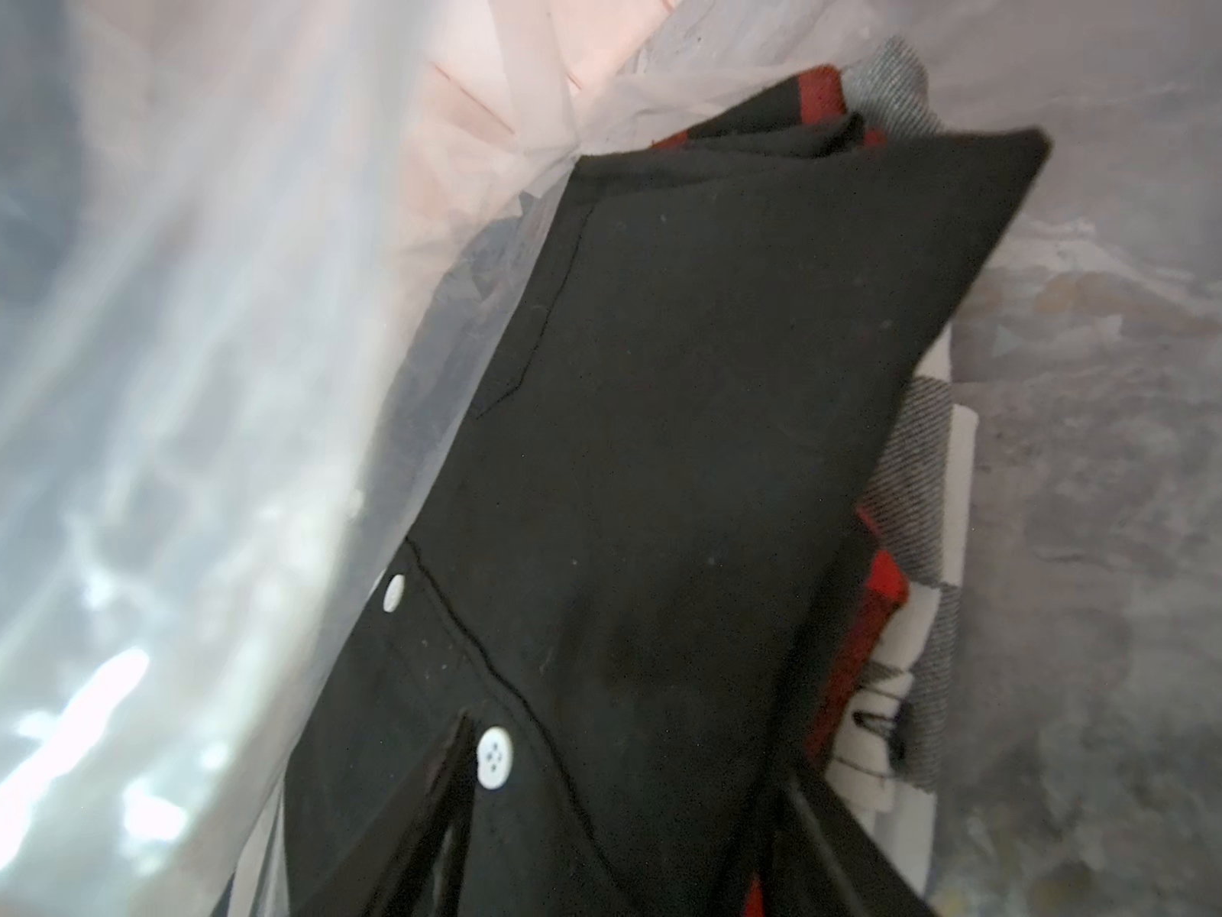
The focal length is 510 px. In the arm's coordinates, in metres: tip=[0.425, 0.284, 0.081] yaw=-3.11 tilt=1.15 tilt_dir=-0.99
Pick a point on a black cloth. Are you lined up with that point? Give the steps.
Black cloth: at (625, 562)
Going straight down, the gripper lands at: (636, 743)
Gap right in the image ≈ -0.004 m
Gap up in the image ≈ 0.033 m
Image right, in the arm's axes = (cos(yaw), sin(yaw)) = (cos(-3.11), sin(-3.11)) = (-1.000, -0.032)
Image up, in the arm's axes = (-sin(yaw), cos(yaw)) = (0.032, -1.000)
Move = gap right × image right + gap up × image up = -0.004 × (-1.000, -0.032) + 0.033 × (0.032, -1.000) = (0.005, -0.033) m
New position = tip + move = (0.425, 0.284) + (0.005, -0.033) = (0.430, 0.251) m
Distance to move = √(0.005² + (-0.033)²) = 0.033 m
Lined up (within 0.02 m)? 0.033 ≥ 0.02, so no
